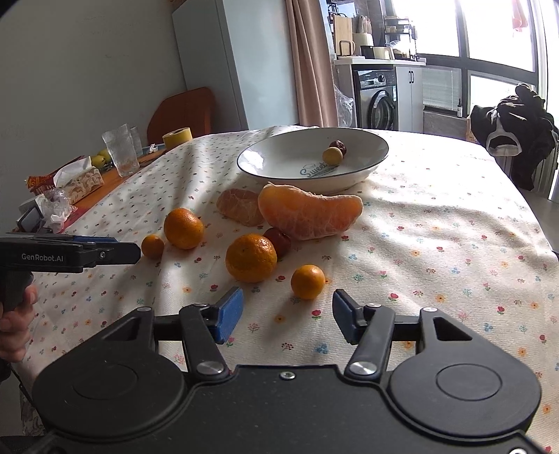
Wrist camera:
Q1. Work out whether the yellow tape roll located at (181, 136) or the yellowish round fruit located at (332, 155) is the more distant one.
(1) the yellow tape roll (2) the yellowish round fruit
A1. 1

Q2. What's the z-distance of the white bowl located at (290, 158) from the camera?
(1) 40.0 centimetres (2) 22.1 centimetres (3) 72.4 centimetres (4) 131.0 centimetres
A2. 1

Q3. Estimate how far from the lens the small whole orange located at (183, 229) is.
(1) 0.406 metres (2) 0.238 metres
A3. 2

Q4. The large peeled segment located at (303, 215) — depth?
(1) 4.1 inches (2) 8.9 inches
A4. 2

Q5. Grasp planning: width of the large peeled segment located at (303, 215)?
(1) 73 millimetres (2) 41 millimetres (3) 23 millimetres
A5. 2

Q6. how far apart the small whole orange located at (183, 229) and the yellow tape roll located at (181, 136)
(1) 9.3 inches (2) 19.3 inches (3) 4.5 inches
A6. 2

